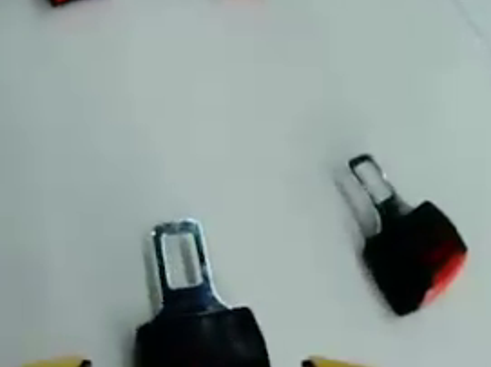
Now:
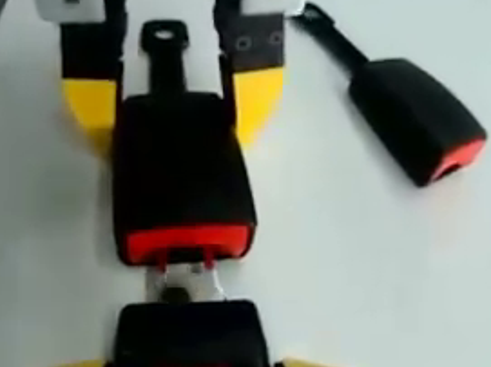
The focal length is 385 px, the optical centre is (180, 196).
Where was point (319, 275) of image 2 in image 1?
[141, 18]
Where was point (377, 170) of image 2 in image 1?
out of view
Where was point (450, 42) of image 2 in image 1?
out of view
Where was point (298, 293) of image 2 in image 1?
[126, 24]
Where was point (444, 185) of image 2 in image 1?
out of view
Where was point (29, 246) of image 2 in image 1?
out of view
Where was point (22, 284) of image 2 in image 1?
out of view
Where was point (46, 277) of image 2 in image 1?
out of view
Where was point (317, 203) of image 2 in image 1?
out of view
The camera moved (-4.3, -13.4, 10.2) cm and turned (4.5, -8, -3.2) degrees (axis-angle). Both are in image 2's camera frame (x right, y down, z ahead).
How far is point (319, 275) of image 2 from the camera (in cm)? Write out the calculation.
Match in image 1: (141, 18)
Lens distortion: too large to triangulate
Estimated depth ≈ 14.7 cm
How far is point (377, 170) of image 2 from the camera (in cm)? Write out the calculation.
Match in image 1: out of view, so can't triangulate
Estimated depth ≈ 17.4 cm
